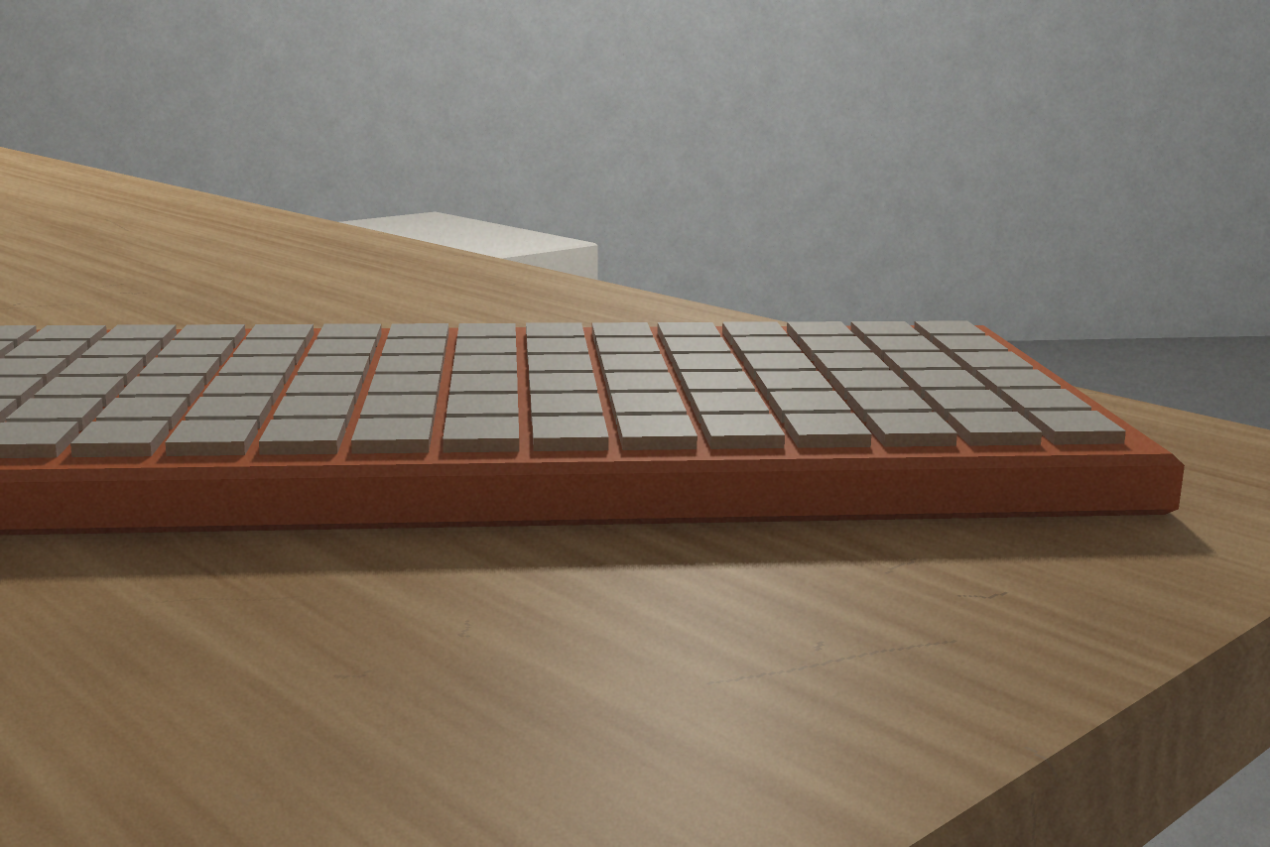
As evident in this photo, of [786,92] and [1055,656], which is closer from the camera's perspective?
[1055,656]

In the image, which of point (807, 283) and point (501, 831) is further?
point (807, 283)

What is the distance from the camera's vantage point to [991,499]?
0.301m

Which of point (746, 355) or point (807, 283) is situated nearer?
point (746, 355)

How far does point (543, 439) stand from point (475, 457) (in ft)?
0.049

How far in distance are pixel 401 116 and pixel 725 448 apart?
332.7 cm

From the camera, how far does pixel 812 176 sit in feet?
12.053

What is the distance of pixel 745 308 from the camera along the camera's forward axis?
3752 millimetres

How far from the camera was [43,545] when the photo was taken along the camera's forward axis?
11.05 inches

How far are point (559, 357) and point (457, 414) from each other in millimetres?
57

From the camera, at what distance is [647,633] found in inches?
9.68

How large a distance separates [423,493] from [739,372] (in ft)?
0.323

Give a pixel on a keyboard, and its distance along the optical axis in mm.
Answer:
(549, 427), 305 mm

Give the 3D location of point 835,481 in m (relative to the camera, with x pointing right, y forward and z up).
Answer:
(0.042, 0.296, -0.012)

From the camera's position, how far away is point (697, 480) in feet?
0.963

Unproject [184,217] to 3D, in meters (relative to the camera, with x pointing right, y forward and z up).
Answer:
(-0.223, 0.697, 0.102)

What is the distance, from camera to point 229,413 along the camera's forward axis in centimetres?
31.2

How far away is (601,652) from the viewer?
239mm
